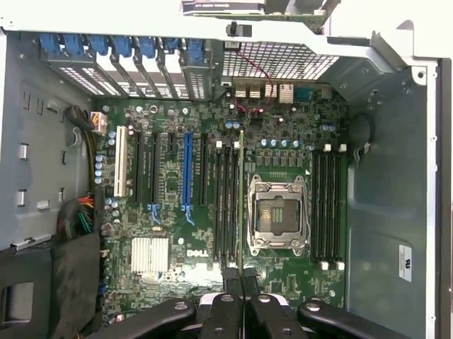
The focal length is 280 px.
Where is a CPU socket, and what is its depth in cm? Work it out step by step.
Position in the image: (277, 226)
Edges: (277, 248), (278, 182)
Span in the image = √((278 − 277)² + (248 − 182)²) = 66 px
Real span ≈ 8.3 cm
Distance from the camera = focal length × real span / span in the image = 280 × 8.3 / 66 = 35.2 cm
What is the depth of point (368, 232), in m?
0.312
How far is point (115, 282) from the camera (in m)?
0.343
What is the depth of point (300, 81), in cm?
32.8
